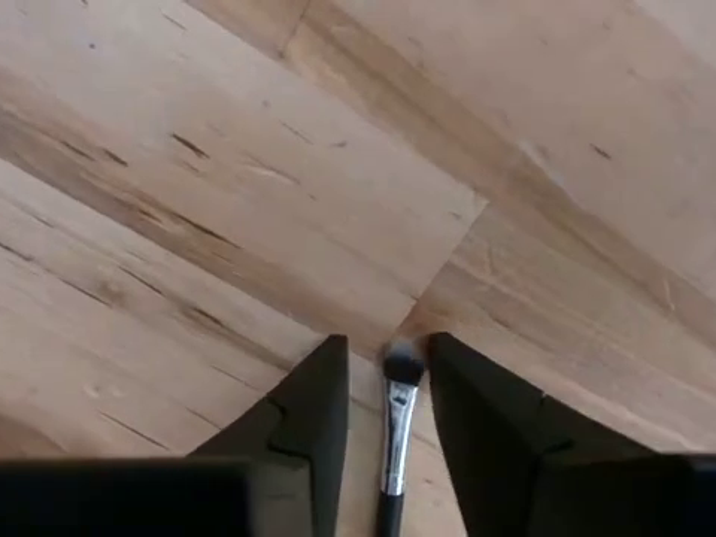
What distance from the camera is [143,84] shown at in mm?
81

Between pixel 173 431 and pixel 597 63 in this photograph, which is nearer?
pixel 597 63

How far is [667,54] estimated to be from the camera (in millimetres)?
82

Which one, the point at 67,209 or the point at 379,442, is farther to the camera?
the point at 379,442

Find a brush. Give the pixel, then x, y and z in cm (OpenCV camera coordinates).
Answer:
(394,433), at (0.8, 3.6, 10.6)

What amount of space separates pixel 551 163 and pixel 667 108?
22 millimetres

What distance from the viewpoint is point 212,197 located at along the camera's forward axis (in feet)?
0.29

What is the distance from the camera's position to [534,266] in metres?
0.10

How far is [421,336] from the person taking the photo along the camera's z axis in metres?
0.10

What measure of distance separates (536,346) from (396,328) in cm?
3.0

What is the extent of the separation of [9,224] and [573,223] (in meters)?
0.11

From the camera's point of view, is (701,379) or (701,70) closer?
(701,70)

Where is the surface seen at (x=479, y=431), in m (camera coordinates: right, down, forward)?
(0.019, 0.026, 0.076)

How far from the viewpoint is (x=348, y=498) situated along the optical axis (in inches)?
4.49

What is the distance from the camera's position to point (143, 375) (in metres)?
0.10

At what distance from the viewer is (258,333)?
9.8cm

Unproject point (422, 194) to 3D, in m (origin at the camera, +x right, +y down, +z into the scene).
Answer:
(0.012, -0.014, 0.089)
